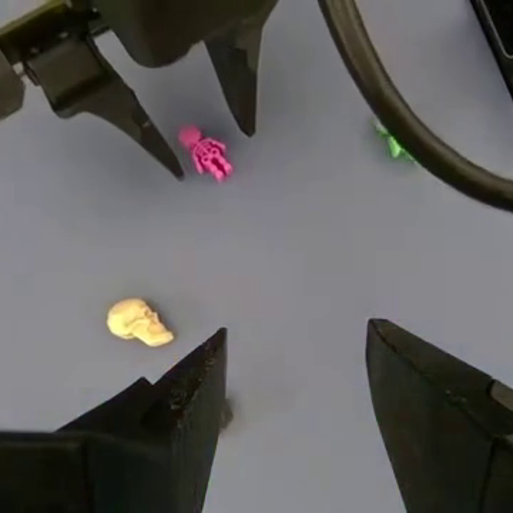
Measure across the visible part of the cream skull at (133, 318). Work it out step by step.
True size ≈ 2.9 cm
Endpoints: (109, 312), (165, 328)
Size in pixels = sqrt((165 - 109)^2 + (328 - 312)^2) = 58 px
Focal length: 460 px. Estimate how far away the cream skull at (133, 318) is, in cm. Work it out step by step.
Distance from the camera = focal length * true size / size in pixels = 460 * 2.9 / 58 = 23.0 cm
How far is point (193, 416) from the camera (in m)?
0.068
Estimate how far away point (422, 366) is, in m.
0.078
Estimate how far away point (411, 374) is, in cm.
7.9
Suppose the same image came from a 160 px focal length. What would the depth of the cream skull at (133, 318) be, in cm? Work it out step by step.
Distance from the camera = focal length * true size / size in pixels = 160 * 2.9 / 58 = 8.0 cm
